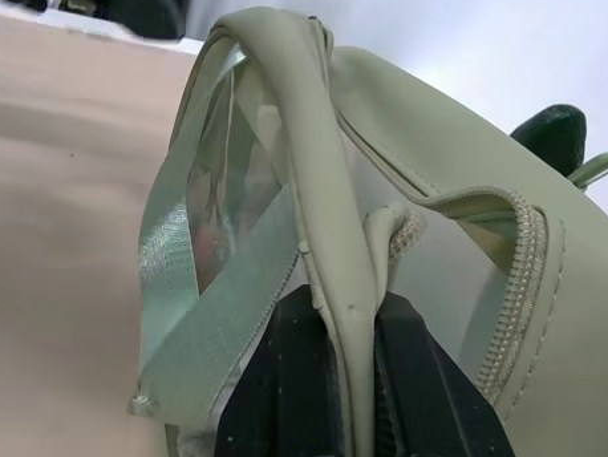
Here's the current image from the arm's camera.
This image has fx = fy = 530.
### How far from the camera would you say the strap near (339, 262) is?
Estimated at 8.0 cm.

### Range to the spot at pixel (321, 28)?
Maybe 16.1 cm.

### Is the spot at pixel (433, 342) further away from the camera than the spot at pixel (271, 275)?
No

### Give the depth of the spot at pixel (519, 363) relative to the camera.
That's 9.0 cm.

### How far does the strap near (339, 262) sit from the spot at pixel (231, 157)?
Approximately 12.4 cm.

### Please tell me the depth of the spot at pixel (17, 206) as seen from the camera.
It's roughly 32.9 cm from the lens.

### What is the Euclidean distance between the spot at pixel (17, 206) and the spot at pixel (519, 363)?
Straight line: 32.8 cm.

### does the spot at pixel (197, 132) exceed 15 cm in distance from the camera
Yes

